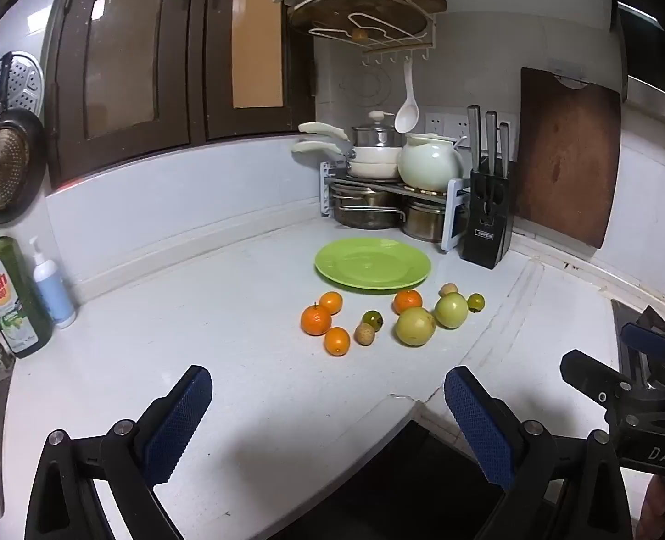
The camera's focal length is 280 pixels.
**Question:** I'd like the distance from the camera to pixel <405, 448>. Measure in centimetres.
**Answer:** 25.1cm

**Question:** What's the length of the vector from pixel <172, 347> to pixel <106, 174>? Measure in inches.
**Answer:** 15.6in

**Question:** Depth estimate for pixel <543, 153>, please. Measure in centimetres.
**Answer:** 48.4cm

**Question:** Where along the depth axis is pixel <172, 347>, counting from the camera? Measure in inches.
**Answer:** 13.3in

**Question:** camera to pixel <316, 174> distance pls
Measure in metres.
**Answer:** 0.808m

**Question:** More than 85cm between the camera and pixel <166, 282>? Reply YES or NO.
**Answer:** NO

